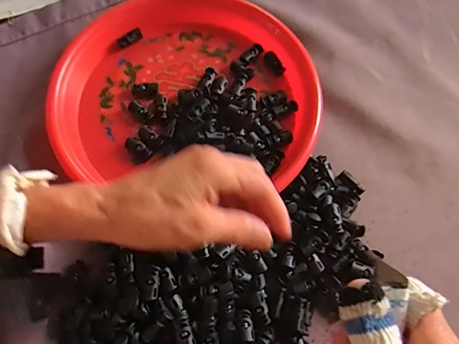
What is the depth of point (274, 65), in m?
0.419
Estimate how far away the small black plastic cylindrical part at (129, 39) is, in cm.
43.5
